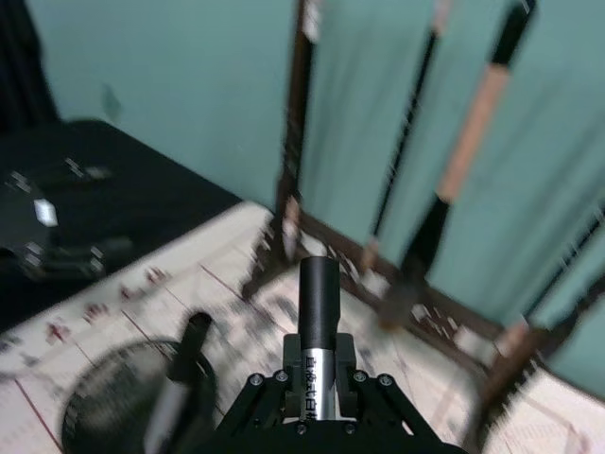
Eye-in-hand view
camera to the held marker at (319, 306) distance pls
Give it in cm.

16.6cm

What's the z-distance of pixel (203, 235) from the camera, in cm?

42.3cm

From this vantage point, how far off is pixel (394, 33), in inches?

12.8in

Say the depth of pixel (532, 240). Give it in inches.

13.5in

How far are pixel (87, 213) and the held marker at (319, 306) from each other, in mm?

387mm

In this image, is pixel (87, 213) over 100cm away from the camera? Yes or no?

No

